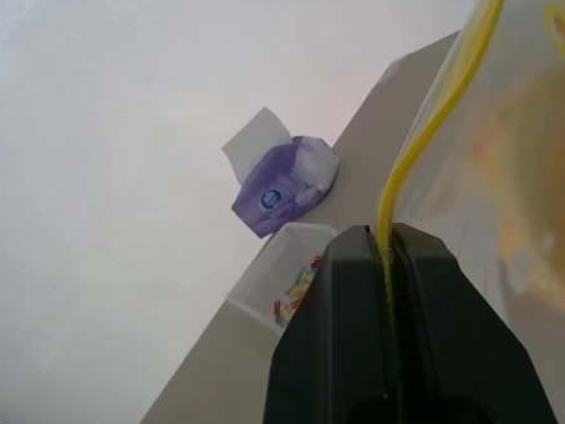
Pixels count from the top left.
The camera sees the surface at [297, 236] at a depth of 528 mm.
Along the camera's viewing axis, the surface at [48, 391] is 759 mm out.
Of the surface at [182, 355] and the surface at [391, 268], the one with the larger depth is the surface at [182, 355].
Seen from the camera, the surface at [244, 306] lies at a depth of 474 mm.
The camera sees the surface at [5, 50] at a depth of 739 mm.
The distance between the camera and the surface at [102, 106] comes out to 793 mm.
The distance separating the surface at [297, 236] and the surface at [182, 355] is roughly 413 mm.
